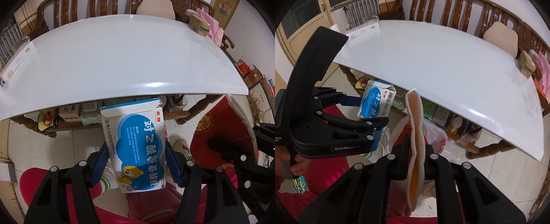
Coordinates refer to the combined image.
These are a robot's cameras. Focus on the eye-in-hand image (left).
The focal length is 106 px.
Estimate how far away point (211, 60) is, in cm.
23.4
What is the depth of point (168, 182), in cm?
55.1
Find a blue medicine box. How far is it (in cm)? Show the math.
Pixel: (137, 152)
Edges: (108, 152), (165, 142)
Size in the image = √((165 - 108)² + (152 - 142)²) = 58 px
Actual size ≈ 5.9 cm
Distance = focal length · actual size / size in the image = 106 · 5.9 / 58 = 10.8 cm
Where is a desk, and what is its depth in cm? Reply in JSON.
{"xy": [120, 60], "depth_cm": 18.1}
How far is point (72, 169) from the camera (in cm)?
6.4
